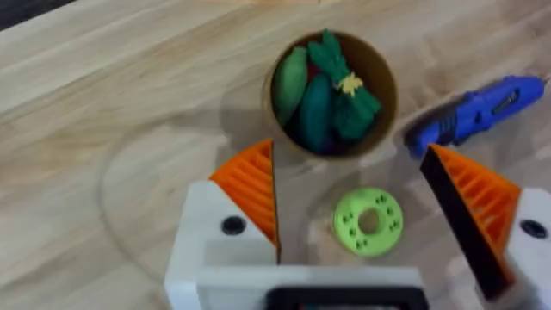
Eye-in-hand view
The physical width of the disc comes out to 0.094 m.
